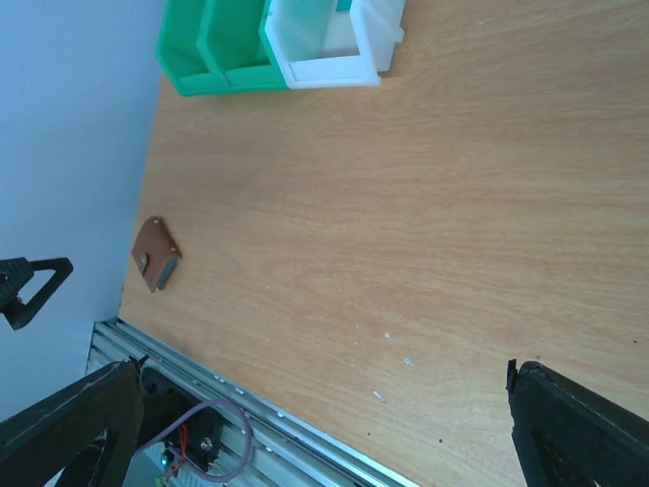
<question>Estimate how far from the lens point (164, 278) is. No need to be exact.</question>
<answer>0.61 metres.</answer>
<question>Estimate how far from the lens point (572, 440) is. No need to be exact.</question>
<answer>0.07 metres.</answer>
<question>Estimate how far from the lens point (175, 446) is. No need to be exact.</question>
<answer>0.52 metres.</answer>
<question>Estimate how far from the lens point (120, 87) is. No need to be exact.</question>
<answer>0.73 metres.</answer>
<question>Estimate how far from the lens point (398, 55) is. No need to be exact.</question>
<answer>0.39 metres.</answer>
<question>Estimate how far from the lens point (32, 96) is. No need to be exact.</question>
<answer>0.63 metres.</answer>
